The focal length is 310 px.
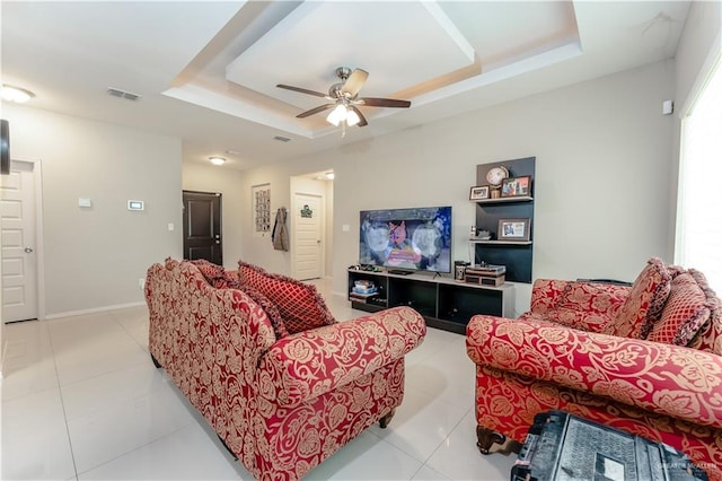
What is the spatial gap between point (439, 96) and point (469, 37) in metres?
0.79

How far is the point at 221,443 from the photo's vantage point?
1.67 metres

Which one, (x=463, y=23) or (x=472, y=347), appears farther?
(x=463, y=23)

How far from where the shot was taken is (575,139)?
10.2 ft

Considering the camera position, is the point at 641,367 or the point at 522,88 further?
the point at 522,88

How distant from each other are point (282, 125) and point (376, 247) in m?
2.22

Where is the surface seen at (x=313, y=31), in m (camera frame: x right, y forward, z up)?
(-0.35, 2.27, 1.53)

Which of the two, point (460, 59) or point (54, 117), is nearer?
point (460, 59)

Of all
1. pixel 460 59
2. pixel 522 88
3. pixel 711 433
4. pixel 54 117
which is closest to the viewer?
pixel 711 433

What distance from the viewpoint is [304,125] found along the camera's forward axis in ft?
15.7

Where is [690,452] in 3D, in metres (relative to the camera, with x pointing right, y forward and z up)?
(1.11, 1.04, -0.71)

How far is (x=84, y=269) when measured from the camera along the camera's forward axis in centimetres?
412

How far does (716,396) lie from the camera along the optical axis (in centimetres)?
91

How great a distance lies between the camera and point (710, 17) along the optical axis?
1.73 m

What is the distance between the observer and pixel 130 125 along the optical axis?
4328 millimetres

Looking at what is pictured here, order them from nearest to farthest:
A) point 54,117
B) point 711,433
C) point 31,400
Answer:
point 711,433 → point 31,400 → point 54,117

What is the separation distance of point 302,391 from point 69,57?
3.47 meters

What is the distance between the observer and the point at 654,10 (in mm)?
2096

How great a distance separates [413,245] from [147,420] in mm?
3151

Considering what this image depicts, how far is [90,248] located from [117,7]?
337 cm

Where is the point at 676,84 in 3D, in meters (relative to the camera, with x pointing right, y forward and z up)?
(2.62, 2.57, 1.30)

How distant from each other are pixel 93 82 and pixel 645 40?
493 cm

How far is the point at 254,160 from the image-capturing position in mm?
6340
